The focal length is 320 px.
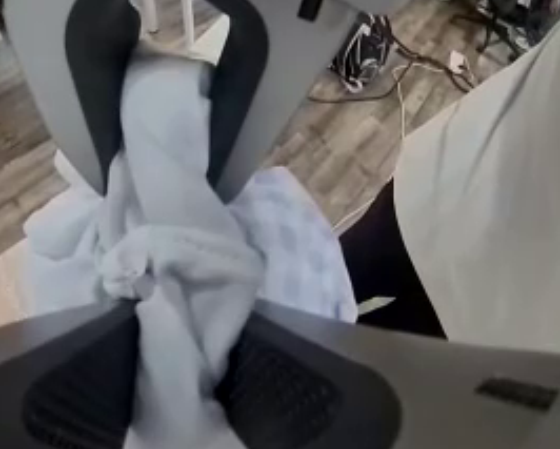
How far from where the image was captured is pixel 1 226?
3.238ft

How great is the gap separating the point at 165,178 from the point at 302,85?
0.05 metres

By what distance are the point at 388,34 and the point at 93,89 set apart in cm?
194.8

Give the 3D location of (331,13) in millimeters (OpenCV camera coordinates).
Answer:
(17, -56, 77)

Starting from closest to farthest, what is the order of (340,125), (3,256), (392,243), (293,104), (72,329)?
(72,329) < (293,104) < (3,256) < (392,243) < (340,125)

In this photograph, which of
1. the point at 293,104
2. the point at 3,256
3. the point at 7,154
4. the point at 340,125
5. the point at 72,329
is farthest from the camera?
the point at 340,125

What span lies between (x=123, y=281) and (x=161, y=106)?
0.06m

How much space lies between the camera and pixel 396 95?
1817mm

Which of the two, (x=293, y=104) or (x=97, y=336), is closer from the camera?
(x=97, y=336)

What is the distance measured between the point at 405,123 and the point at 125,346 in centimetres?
191.5

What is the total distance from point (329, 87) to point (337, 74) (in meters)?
0.10

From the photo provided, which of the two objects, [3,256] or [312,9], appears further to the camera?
[3,256]

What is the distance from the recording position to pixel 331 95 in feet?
5.53

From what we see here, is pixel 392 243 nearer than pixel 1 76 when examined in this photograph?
Yes

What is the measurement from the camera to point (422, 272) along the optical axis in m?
0.43

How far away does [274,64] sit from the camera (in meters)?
0.09

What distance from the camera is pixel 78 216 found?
0.11 meters

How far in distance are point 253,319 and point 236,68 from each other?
0.08 metres

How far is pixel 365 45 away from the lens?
1526 mm

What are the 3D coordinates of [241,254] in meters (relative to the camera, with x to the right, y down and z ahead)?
(-0.011, 0.009, 0.097)

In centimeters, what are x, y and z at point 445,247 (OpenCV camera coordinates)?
(19.9, 3.3, 39.8)

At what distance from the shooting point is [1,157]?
106.2 centimetres

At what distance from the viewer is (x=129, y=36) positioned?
0.305 ft
